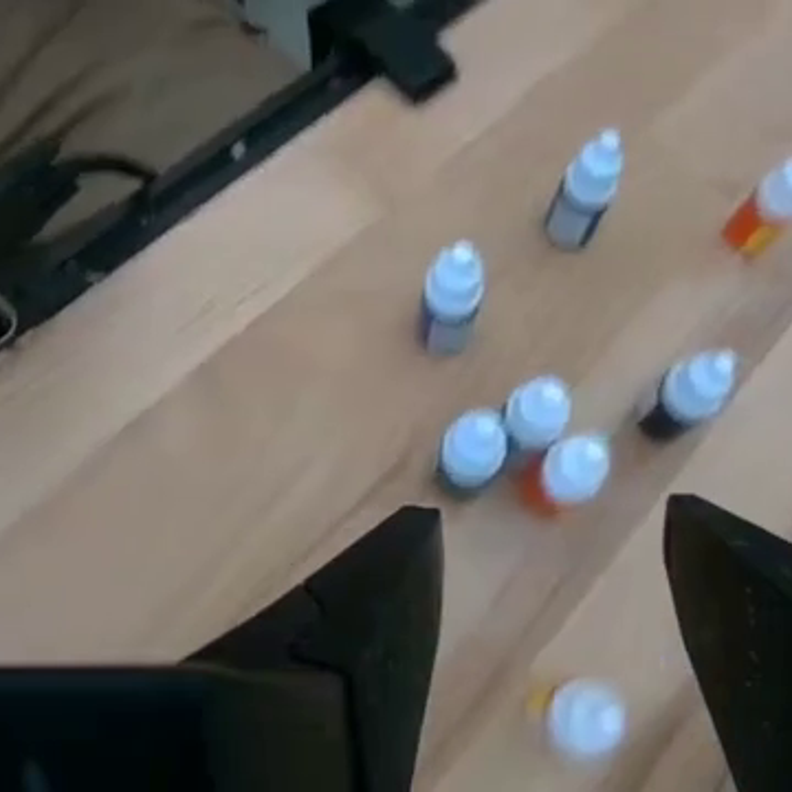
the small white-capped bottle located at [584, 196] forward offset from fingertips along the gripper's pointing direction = 0.154 metres.
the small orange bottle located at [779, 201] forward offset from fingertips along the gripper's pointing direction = 0.166 metres.
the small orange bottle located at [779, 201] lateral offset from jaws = 0.093 metres to the right.
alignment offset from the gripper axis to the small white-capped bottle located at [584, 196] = 0.021 metres to the right and 0.035 metres up.
